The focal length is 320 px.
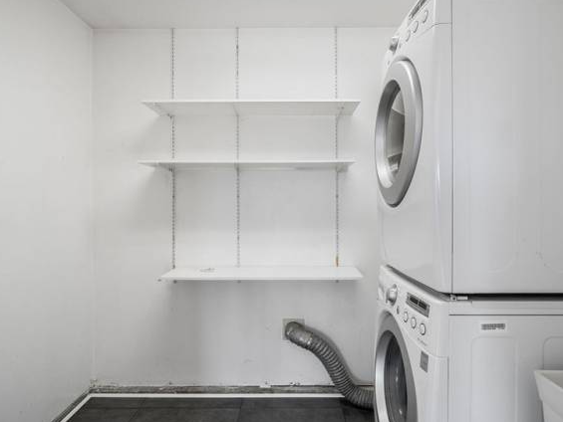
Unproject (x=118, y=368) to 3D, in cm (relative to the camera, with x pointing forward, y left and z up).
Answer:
(216, 107, -104)

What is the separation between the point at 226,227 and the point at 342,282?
0.85 m

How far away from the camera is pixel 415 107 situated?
38.1 inches

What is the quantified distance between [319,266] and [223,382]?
0.99 metres

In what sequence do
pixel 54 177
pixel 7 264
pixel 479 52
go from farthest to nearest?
pixel 54 177 → pixel 7 264 → pixel 479 52

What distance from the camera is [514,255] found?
0.89 metres

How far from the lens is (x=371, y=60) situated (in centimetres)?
203

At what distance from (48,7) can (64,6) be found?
0.50ft

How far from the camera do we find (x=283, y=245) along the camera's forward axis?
6.93 ft

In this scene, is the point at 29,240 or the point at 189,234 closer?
the point at 29,240

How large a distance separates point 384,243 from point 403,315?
359mm

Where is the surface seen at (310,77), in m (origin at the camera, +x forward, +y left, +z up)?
(2.06, -0.20, 0.89)

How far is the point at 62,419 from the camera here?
189 centimetres

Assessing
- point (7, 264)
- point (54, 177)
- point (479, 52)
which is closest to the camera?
point (479, 52)

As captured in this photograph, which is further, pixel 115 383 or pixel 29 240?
pixel 115 383

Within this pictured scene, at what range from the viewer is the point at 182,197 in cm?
214

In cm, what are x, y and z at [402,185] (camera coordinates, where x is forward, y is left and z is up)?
(106, -42, 9)

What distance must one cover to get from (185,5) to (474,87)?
168 centimetres

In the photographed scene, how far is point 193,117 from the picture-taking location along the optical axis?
2119mm

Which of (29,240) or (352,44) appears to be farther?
(352,44)

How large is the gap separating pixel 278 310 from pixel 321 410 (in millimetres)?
631

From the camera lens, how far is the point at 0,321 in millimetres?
1511

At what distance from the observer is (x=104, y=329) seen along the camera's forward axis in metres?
2.17
